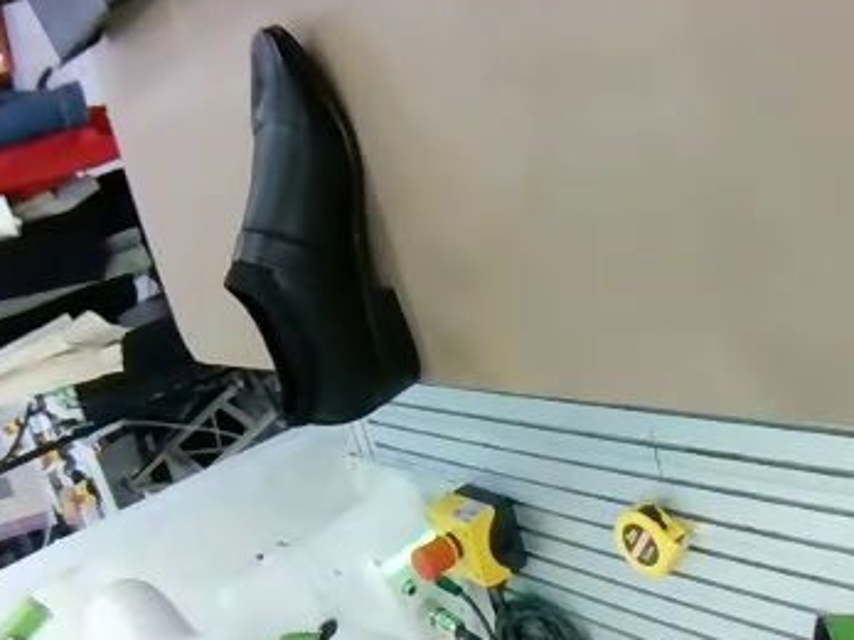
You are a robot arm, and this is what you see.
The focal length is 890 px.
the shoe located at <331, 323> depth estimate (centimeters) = 56.8
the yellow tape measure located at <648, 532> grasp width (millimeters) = 58
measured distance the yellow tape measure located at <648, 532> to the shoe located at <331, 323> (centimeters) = 30.4
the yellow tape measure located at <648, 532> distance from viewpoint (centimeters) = 70.7
